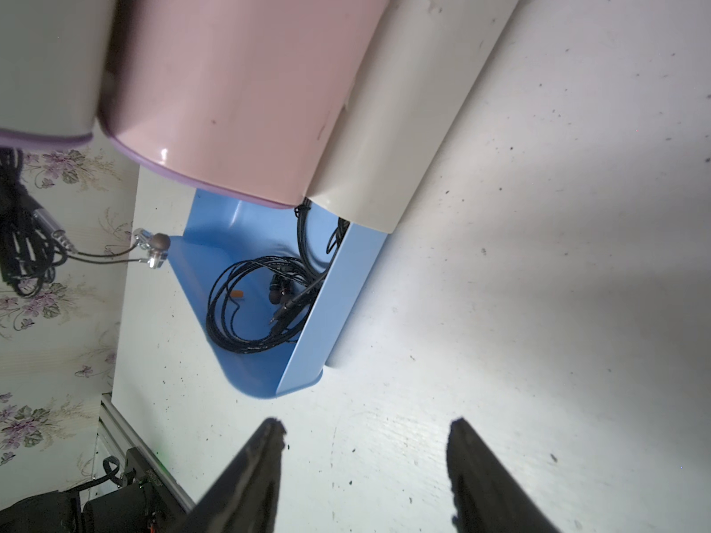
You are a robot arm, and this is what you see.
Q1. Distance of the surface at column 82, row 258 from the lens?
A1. 57.7 cm.

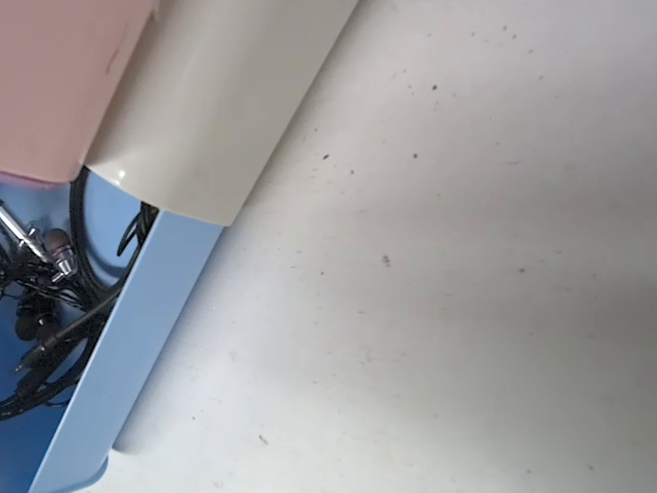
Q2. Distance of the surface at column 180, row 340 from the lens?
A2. 20.7 cm.

